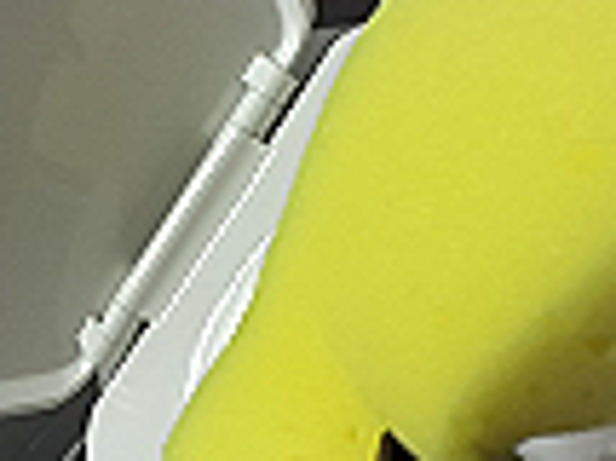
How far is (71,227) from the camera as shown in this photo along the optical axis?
11.63 inches

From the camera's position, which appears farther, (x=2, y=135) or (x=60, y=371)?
(x=60, y=371)

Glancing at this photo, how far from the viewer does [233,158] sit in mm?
297

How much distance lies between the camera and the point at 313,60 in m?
0.301

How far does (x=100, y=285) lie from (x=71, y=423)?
25.94 inches

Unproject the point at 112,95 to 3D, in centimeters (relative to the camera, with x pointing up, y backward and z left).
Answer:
(7.3, -27.7, 10.5)

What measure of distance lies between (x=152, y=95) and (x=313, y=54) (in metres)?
0.097

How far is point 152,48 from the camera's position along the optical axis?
27.6 cm

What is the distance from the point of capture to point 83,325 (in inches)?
12.60

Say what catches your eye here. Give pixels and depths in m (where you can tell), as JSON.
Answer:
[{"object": "sponge", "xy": [549, 221]}, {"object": "lid", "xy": [60, 164], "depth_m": 0.280}]

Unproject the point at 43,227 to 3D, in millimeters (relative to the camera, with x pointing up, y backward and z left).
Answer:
(2, -289, 146)

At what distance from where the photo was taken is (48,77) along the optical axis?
26.3cm

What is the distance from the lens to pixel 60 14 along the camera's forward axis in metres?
0.255

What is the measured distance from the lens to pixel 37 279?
0.299 meters

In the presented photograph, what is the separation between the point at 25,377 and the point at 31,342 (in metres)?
0.023

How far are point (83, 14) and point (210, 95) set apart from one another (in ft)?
0.241
